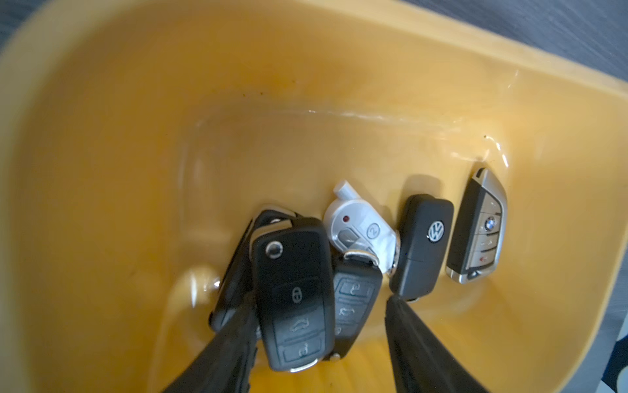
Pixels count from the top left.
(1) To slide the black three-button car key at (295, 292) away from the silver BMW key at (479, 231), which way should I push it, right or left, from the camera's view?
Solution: left
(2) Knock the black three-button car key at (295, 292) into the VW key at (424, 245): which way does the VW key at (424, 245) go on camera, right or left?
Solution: right
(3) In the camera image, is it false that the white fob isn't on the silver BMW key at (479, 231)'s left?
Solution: yes
